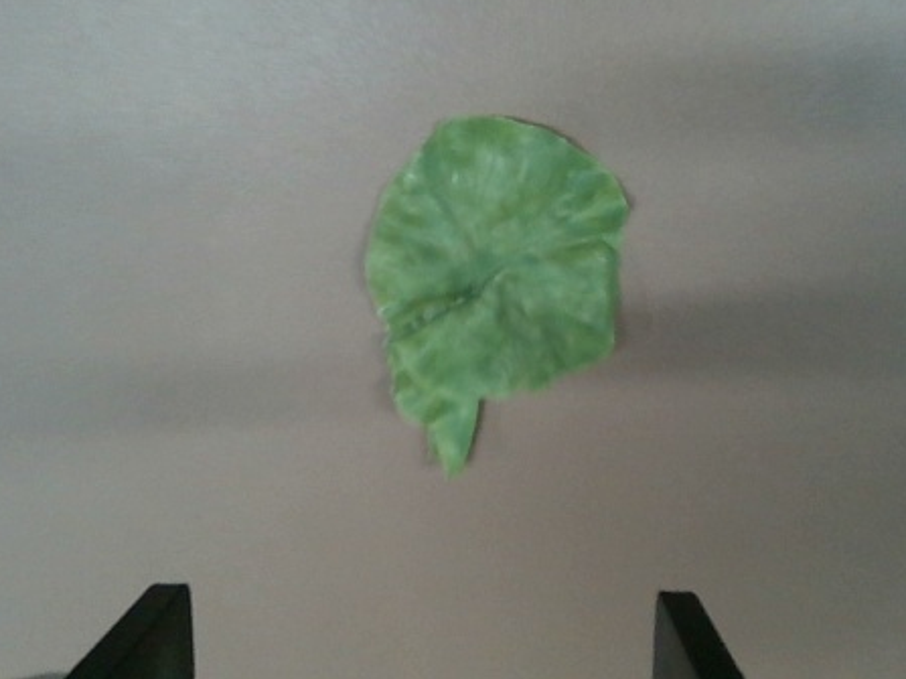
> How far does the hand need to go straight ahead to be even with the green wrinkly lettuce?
around 6.3 inches
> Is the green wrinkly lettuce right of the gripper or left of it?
right
